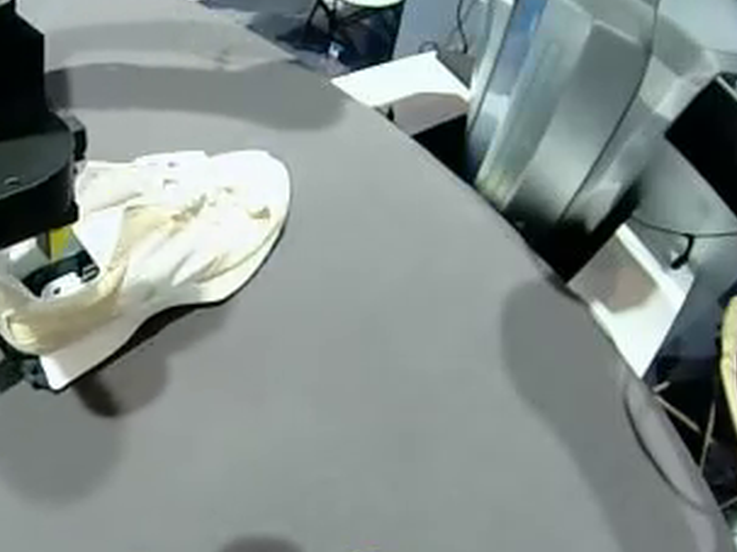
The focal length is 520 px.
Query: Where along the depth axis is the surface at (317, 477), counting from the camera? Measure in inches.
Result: 13.9 in
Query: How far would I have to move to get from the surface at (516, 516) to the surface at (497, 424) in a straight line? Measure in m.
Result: 0.079 m
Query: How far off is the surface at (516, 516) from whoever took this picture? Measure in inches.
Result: 15.0 in
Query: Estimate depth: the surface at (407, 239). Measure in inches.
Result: 20.3 in
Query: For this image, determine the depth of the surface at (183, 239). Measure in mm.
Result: 356 mm
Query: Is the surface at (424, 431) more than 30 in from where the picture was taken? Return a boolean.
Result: false
